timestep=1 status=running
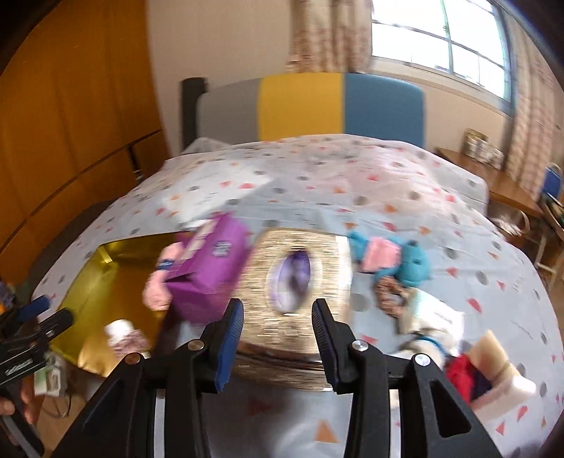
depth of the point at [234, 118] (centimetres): 92.0
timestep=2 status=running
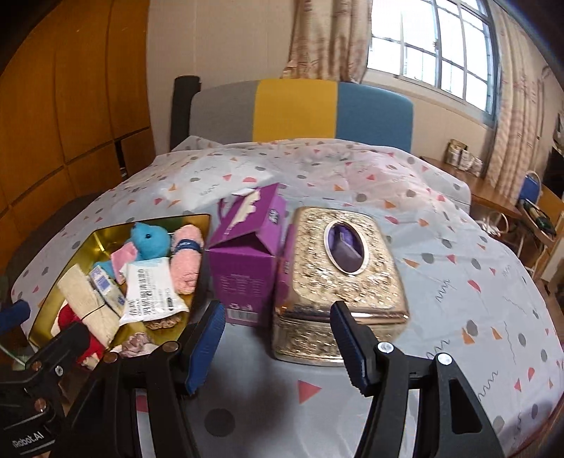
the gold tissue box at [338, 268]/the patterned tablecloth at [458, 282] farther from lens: patterned tablecloth
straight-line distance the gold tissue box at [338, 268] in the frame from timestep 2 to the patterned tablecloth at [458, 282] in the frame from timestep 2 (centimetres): 31.3
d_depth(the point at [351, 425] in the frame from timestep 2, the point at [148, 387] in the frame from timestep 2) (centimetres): 10.0
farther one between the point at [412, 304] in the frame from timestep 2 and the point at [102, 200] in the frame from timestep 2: point at [102, 200] in the frame from timestep 2
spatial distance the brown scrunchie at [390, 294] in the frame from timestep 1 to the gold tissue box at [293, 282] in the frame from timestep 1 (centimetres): 18.5
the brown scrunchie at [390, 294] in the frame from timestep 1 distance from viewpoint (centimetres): 29.4
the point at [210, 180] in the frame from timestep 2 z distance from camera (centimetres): 55.7
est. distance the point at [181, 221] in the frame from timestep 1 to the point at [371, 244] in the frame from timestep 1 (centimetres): 40.9
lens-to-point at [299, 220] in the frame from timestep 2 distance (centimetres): 24.9
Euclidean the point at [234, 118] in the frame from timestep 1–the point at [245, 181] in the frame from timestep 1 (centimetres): 56.3
